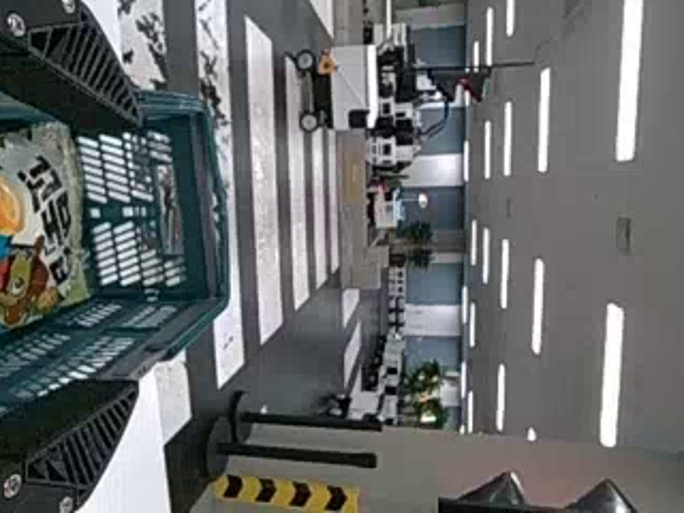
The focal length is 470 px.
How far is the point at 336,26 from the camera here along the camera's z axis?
6.118 m

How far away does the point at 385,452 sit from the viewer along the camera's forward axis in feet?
9.264

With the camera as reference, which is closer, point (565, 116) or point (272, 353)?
point (272, 353)

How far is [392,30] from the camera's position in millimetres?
8269

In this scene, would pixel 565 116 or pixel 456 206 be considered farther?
pixel 456 206

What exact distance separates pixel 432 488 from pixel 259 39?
3.052m

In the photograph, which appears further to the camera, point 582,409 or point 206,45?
point 582,409

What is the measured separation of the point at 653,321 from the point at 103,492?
3711 mm

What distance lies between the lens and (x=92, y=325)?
0.405 meters

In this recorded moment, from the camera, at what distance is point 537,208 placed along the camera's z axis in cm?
633.2

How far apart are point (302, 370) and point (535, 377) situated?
11.486 feet

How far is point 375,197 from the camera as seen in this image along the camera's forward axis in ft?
29.834

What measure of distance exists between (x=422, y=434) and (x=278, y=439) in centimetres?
92.4

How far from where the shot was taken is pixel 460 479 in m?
2.582

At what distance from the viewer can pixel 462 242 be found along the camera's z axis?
13.742m

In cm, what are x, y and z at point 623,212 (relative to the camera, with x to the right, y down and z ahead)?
(221.0, -34.7, 379.6)

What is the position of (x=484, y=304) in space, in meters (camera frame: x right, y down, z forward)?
(3.179, 1.086, 10.699)

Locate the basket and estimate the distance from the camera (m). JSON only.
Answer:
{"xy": [204, 204], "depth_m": 0.433}
